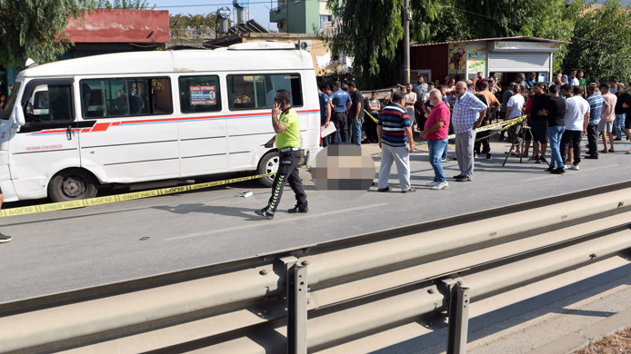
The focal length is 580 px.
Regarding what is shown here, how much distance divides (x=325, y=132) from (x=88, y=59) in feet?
18.4

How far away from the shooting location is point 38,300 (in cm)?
222

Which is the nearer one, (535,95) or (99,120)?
(99,120)

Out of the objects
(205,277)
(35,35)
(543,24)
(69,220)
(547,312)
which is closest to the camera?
(205,277)

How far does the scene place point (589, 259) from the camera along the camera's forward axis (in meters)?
4.23

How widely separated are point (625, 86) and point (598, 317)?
98.5 ft

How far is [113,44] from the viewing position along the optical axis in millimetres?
22496

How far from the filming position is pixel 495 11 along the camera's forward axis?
95.5ft

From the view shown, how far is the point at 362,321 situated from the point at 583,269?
7.03ft

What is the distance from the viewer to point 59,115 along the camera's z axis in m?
9.46

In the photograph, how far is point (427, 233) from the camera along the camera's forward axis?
344cm

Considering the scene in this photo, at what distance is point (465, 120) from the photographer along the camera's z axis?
11.4 metres

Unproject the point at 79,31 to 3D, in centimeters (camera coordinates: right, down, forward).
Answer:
(-866, -535, 2117)

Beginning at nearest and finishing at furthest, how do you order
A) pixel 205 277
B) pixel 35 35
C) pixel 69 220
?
pixel 205 277 → pixel 69 220 → pixel 35 35

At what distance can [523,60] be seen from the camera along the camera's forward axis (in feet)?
75.4

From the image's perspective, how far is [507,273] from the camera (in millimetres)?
3749

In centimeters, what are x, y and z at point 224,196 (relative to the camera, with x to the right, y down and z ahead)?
(-168, 36, 1067)

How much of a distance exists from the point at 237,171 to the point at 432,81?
15062mm

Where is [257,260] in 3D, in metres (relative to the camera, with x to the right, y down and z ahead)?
(-0.28, 0.40, 2.81)

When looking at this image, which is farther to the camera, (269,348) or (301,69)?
(301,69)

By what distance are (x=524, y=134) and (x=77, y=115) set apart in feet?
34.1

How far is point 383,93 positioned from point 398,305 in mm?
18119

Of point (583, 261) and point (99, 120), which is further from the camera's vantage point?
point (99, 120)
